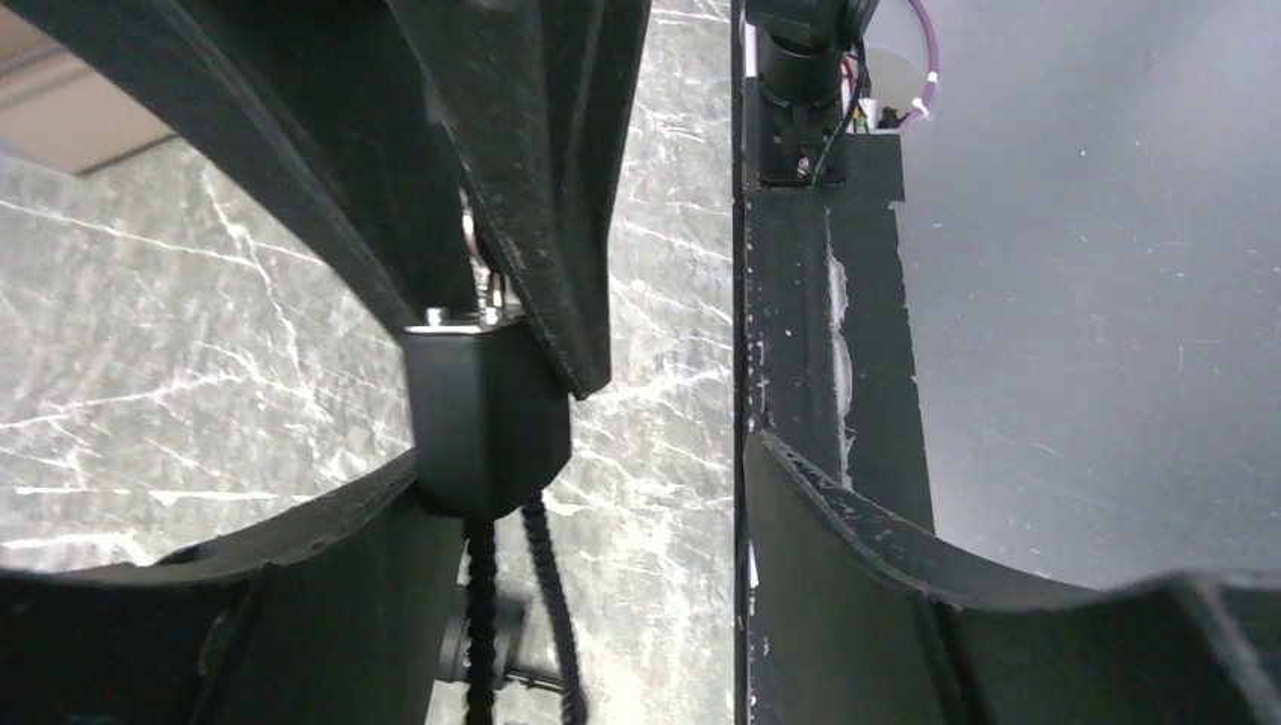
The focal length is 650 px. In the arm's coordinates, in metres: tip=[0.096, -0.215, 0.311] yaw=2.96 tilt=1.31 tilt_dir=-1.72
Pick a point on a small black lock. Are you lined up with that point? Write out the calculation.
Small black lock: at (487, 388)
Where the gripper would land if it went straight down: (612, 443)
Offset right in the picture ≈ -0.012 m
Offset up in the picture ≈ -0.008 m, after correcting for the viewing angle (in raw pixels, the point is above the landing spot)
Picture right, in the arm's axes = (cos(yaw), sin(yaw)) = (cos(2.96), sin(2.96)) = (-0.984, 0.181)
Picture up, in the arm's axes = (-sin(yaw), cos(yaw)) = (-0.181, -0.984)
Move = offset right · picture right + offset up · picture up = -0.012 · (-0.984, 0.181) + (-0.008) · (-0.181, -0.984) = (0.013, 0.006) m
Goal = tip + move = (0.096, -0.215) + (0.013, 0.006) = (0.109, -0.209) m
Distance to move = √(0.013² + 0.006²) = 0.014 m
Lined up (within 0.02 m)? 0.014 < 0.02, so yes
